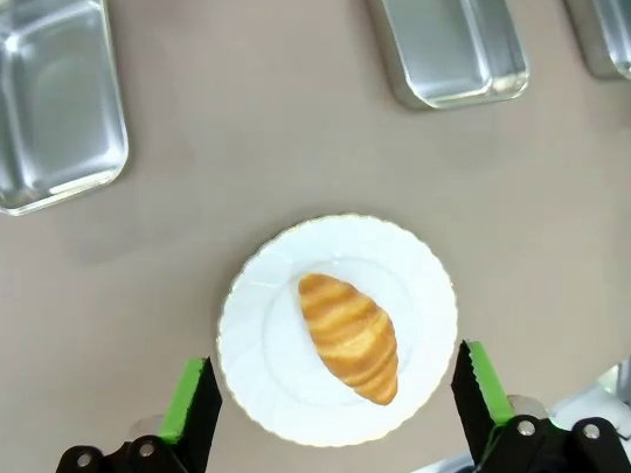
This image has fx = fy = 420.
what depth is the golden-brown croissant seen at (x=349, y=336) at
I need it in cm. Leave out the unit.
33.7
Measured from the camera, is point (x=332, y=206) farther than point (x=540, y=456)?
yes
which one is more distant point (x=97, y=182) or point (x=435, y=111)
point (x=435, y=111)
